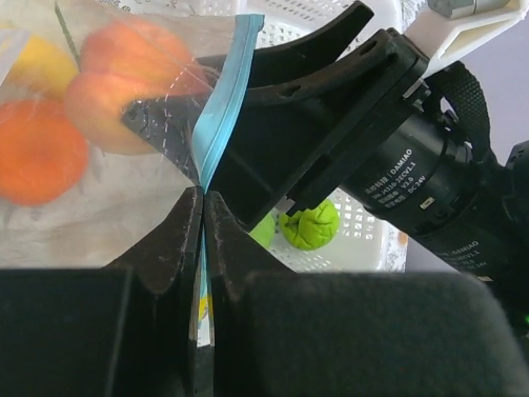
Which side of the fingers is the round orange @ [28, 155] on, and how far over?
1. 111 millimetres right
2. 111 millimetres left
2
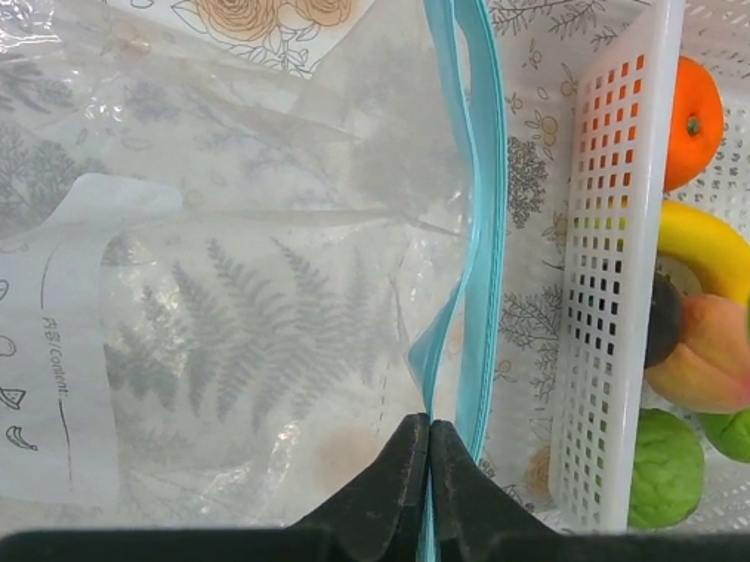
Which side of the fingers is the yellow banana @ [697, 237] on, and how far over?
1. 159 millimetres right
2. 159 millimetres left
1
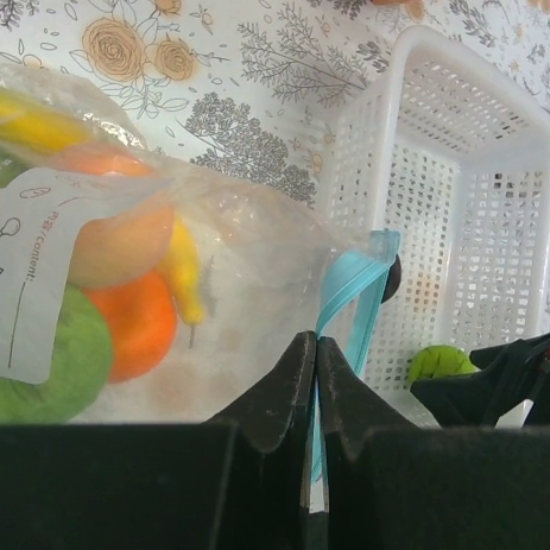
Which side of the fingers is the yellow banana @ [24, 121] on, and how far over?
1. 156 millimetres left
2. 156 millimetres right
1
